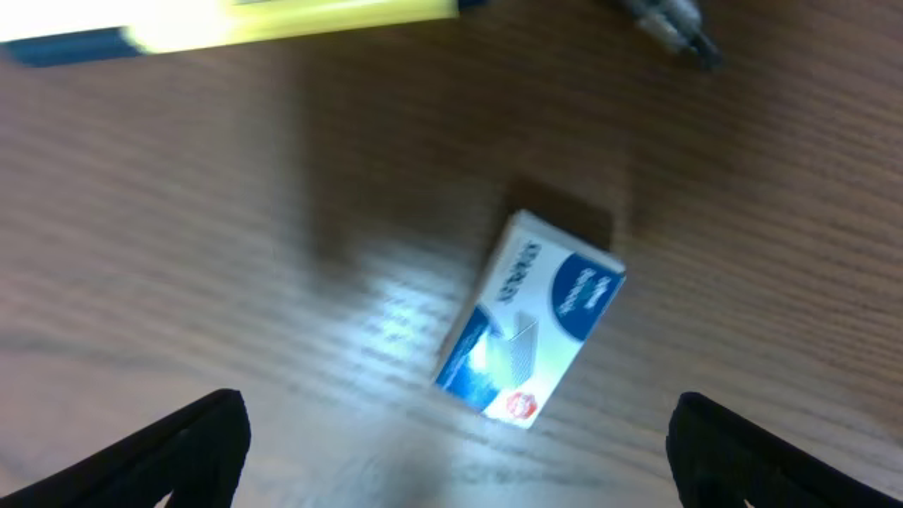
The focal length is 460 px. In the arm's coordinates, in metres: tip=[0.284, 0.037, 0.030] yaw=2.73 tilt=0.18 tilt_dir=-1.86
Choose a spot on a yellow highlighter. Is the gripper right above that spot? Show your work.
Yellow highlighter: pixel (58, 33)
Spot straight below the gripper: (453, 354)
Gap right in the image ≈ -0.091 m
Gap up in the image ≈ 0.078 m
Image right, in the arm's axes = (cos(yaw), sin(yaw)) = (cos(2.73), sin(2.73)) = (-0.916, 0.400)
Image up, in the arm's axes = (-sin(yaw), cos(yaw)) = (-0.400, -0.916)
Move = gap right × image right + gap up × image up = -0.091 × (-0.916, 0.400) + 0.078 × (-0.400, -0.916) = (0.052, -0.108) m
New position = tip + move = (0.284, 0.037) + (0.052, -0.108) = (0.336, -0.071) m
Length of the move = √(0.052² + (-0.108)²) = 0.120 m
Lined up (within 0.02 m)? 0.120 ≥ 0.02, so no
